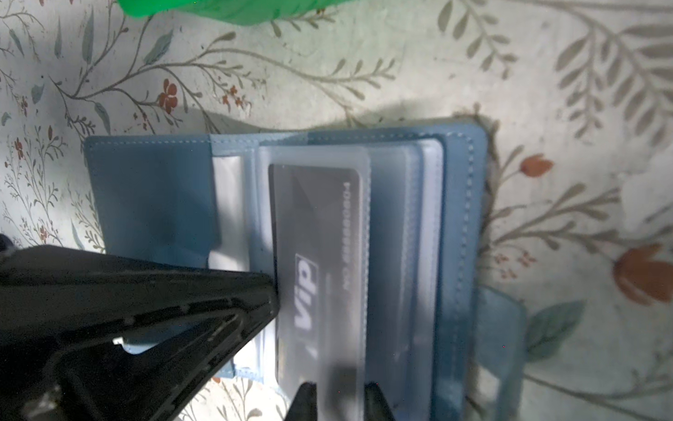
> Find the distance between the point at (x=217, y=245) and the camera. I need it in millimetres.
about 132 millimetres
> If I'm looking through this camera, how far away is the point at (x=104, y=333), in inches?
about 3.4 inches
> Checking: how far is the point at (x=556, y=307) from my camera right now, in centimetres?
about 7.8 centimetres
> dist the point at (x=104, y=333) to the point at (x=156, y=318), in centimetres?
about 1.4 centimetres
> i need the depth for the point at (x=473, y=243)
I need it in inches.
about 3.2 inches
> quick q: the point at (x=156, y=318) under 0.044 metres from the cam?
nope
